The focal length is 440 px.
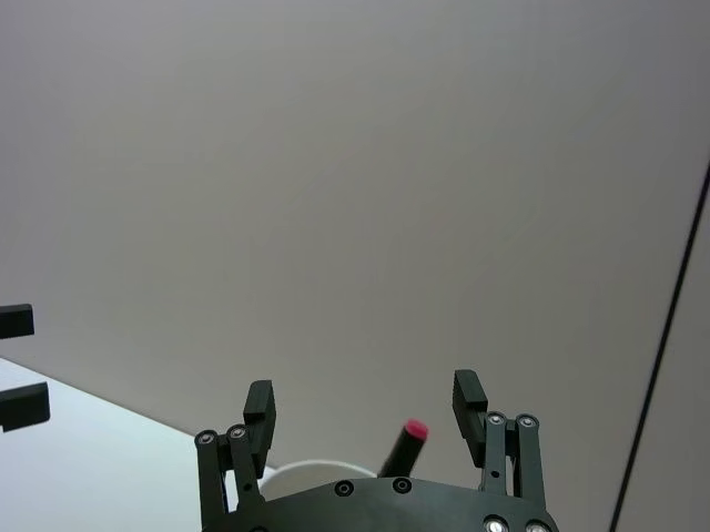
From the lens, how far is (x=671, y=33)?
28.2 centimetres

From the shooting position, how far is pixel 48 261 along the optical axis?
52.8 cm

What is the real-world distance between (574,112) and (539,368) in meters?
0.19

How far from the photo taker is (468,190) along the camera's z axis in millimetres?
343

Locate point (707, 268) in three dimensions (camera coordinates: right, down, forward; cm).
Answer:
(23.8, 0.2, 29.1)

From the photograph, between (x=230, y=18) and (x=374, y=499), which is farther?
(x=230, y=18)

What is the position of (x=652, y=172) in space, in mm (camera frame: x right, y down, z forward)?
(205, -64, 296)

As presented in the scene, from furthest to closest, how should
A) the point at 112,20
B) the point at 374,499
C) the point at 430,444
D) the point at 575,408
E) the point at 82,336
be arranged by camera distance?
1. the point at 82,336
2. the point at 112,20
3. the point at 430,444
4. the point at 575,408
5. the point at 374,499

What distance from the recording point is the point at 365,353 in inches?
15.50

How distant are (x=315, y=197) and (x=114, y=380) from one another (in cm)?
34.0

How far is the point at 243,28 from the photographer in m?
0.40

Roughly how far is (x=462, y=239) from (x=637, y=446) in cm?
20.0

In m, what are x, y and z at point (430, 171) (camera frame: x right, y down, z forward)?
(0.063, -0.077, 0.352)

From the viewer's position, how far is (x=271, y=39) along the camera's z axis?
388 mm

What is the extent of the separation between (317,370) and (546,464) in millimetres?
209

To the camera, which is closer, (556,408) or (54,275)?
(556,408)

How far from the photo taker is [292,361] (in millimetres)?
423

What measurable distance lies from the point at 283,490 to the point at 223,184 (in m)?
0.28

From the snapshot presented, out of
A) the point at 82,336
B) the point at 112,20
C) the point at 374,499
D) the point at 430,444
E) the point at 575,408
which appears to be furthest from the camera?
the point at 82,336

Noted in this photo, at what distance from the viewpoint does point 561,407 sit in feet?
1.11

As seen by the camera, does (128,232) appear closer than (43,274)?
Yes

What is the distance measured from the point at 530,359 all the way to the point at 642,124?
0.18 meters

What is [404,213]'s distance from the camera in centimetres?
36.5
